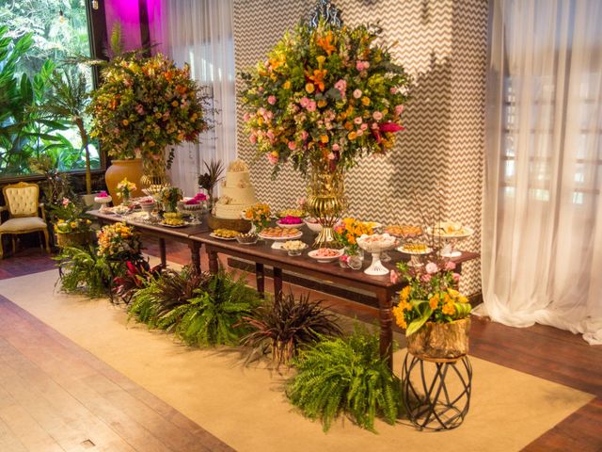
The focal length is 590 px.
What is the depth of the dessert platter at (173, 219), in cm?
537.7
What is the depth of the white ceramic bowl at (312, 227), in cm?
454.3
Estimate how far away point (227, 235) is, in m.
4.75
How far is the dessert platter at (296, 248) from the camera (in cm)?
420.7
